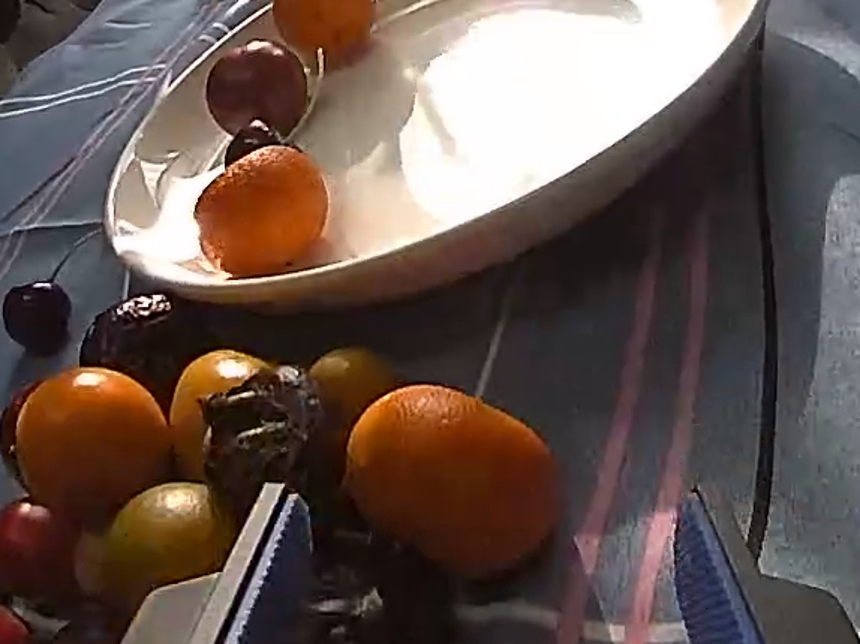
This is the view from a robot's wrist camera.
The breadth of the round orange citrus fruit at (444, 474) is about 3.1 centimetres.
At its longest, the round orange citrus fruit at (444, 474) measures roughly 4.4 centimetres.
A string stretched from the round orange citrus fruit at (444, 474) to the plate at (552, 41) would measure 21.5 centimetres.
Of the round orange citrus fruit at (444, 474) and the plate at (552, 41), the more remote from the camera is the plate.
